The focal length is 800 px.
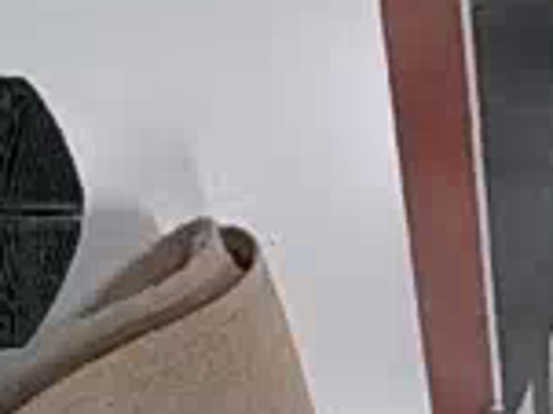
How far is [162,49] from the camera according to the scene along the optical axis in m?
0.35

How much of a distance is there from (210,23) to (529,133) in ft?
12.41

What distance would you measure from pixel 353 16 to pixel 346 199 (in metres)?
0.11

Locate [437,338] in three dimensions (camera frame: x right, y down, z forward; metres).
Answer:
(0.614, 0.500, 2.964)

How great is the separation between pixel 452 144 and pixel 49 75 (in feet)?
9.16

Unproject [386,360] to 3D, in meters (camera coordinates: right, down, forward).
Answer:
(0.080, 0.112, 0.570)

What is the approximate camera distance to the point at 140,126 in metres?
0.34

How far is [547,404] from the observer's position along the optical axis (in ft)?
15.06

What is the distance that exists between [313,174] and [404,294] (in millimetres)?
165

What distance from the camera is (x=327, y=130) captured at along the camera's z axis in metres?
0.47

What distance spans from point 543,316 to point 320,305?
4263 mm

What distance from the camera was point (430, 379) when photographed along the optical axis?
2908mm

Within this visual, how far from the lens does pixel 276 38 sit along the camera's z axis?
0.42m

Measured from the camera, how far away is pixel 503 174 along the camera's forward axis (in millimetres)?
3577

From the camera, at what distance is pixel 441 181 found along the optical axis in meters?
2.90

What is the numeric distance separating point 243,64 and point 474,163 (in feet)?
9.67

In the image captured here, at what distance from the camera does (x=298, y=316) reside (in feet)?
1.53

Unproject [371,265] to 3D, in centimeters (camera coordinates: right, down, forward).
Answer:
(6.6, 4.0, 53.9)
